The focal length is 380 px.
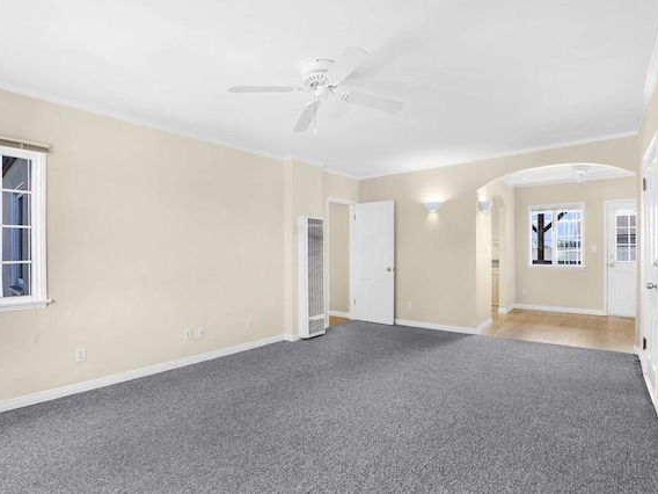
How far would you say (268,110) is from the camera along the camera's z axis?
11.8 feet

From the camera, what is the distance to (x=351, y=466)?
2.22m

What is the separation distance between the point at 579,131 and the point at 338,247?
4.15 meters

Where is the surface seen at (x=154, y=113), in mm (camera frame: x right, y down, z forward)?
(-1677, -1287, 3631)

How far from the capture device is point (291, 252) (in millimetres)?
5342

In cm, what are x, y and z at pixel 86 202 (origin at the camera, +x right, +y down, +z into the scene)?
(-221, -41, 343)

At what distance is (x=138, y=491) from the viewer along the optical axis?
201cm

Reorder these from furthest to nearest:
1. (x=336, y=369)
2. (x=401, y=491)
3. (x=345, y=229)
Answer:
(x=345, y=229) → (x=336, y=369) → (x=401, y=491)

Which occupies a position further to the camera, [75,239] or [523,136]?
[523,136]

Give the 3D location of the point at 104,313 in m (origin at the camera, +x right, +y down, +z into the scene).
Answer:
(-2.10, 0.62, 3.54)

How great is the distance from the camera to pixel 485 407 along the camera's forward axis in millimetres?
3020

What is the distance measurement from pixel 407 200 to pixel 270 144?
2.62 metres

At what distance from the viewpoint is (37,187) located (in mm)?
3168

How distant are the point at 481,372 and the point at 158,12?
400 cm

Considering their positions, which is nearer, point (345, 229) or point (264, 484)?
point (264, 484)

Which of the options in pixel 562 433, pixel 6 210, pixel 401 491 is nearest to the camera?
pixel 401 491

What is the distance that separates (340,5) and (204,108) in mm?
1914

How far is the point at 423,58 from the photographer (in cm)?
263

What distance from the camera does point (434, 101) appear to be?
3.37 metres

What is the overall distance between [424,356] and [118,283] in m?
3.38

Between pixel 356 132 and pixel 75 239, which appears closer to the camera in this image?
pixel 75 239

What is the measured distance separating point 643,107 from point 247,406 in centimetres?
445

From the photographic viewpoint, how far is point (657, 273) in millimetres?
2999
